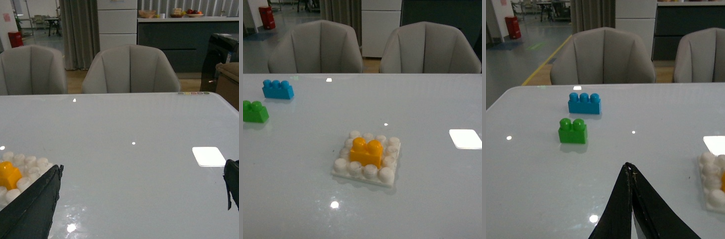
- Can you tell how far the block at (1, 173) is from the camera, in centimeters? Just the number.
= 36.7
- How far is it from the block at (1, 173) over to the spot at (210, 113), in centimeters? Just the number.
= 66.3
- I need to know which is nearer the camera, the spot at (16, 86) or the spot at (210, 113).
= spot at (210, 113)
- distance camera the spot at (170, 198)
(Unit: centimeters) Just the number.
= 39.7
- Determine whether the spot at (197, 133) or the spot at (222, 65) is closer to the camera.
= spot at (197, 133)
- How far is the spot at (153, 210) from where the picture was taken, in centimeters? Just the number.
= 37.3
